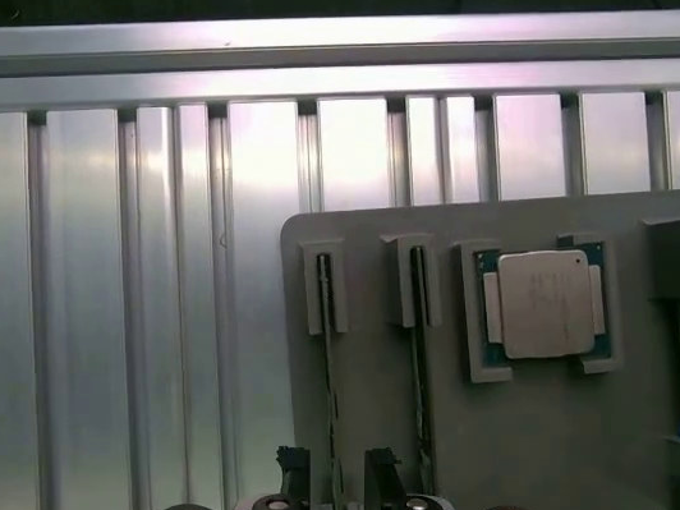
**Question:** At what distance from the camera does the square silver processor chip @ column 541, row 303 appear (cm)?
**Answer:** about 20.7 centimeters

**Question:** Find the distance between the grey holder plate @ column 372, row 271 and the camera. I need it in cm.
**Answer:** about 21.6 centimeters

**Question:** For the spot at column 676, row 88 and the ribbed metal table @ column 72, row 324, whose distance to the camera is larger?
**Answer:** the spot at column 676, row 88

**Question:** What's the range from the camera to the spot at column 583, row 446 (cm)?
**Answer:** about 21.8 centimeters

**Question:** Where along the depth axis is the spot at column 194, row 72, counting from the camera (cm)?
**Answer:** about 22.4 centimeters

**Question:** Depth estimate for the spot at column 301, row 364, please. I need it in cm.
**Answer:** about 21.2 centimeters

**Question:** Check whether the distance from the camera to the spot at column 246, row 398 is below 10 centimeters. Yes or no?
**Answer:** no

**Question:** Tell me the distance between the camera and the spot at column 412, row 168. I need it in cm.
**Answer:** about 22.9 centimeters

